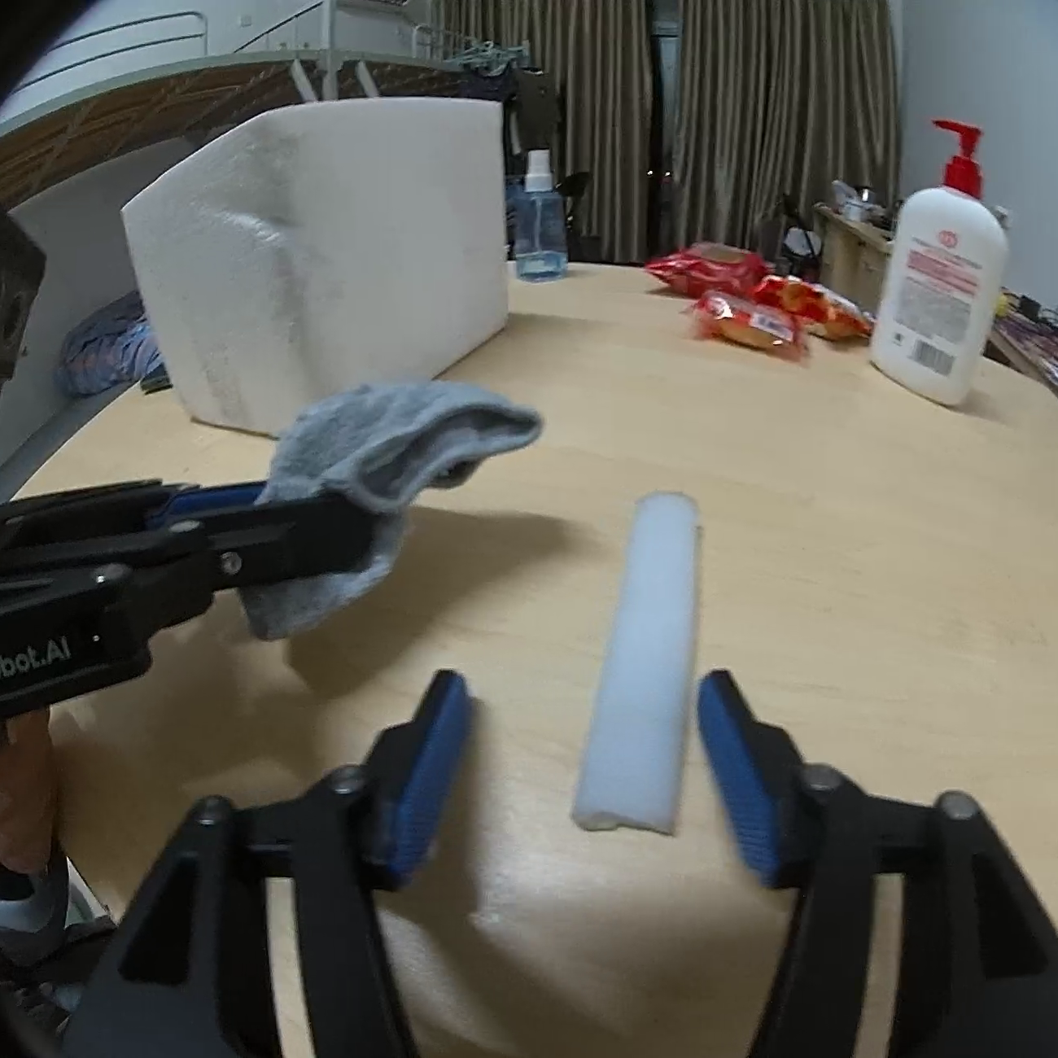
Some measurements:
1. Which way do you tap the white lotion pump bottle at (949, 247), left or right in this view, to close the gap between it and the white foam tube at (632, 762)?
left
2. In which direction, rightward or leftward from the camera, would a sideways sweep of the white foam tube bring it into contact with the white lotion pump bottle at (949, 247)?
rightward
